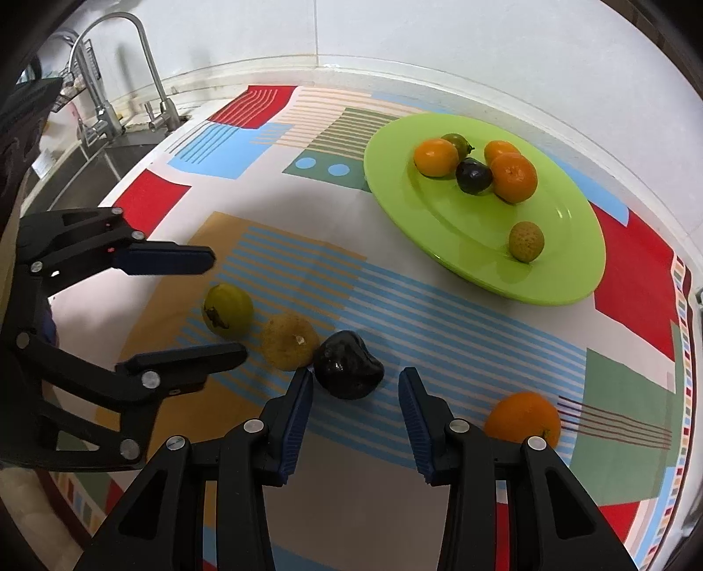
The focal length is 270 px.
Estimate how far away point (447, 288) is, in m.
0.153
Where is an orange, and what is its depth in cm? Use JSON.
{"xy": [523, 415], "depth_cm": 9.4}
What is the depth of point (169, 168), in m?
0.203
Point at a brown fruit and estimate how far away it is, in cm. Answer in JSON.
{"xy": [289, 337], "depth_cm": 11.6}
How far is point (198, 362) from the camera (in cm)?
9.5
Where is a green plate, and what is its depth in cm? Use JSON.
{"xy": [465, 230], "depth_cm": 16.8}
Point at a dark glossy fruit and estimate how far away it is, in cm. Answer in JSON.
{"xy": [345, 367], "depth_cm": 10.8}
